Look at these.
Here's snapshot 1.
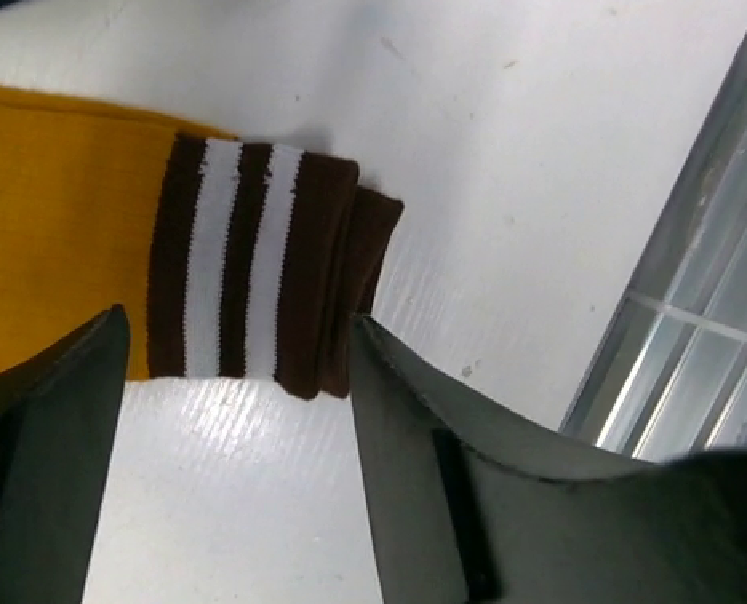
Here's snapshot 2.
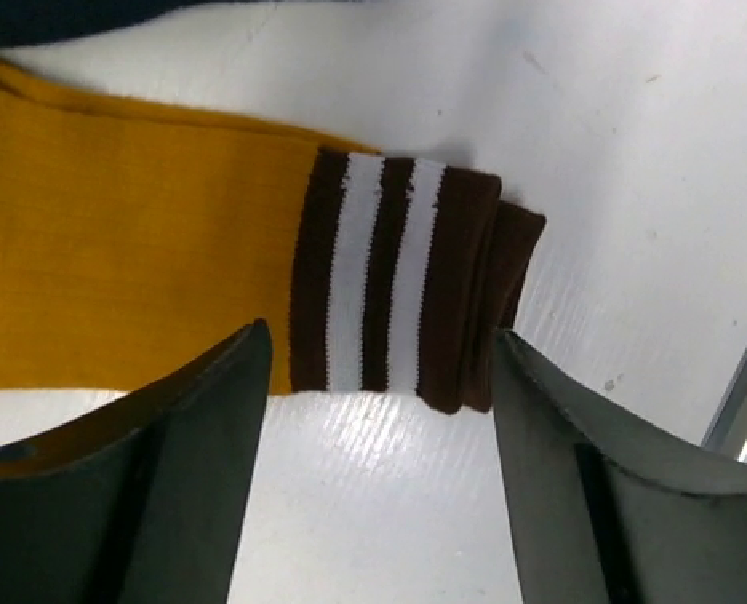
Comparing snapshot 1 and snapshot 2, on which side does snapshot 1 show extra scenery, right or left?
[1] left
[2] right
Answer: 2
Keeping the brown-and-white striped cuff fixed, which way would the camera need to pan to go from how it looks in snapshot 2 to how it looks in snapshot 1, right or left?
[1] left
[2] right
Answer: 2
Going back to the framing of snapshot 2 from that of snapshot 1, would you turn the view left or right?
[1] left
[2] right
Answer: 1
